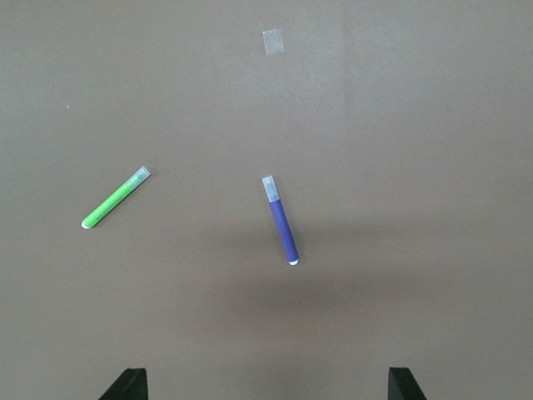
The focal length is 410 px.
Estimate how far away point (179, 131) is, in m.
0.573
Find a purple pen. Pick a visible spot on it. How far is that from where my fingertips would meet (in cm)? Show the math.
Where the fingertips would meet: at (268, 377), depth ≈ 16.4 cm
Purple pen: at (268, 184), depth ≈ 57.8 cm
Forward = object depth - fingertip depth = 57.8 - 16.4 = 41.4 cm
Right of the fingertips ≈ -2.6 cm
Down from the fingertips ≈ -11.7 cm
Straight-line distance = √(forward² + right² + down²) = √(41.4² + (-2.6)² + (-11.7)²) = 43.1 cm
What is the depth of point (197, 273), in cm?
61.8
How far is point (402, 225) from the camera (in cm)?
57.8
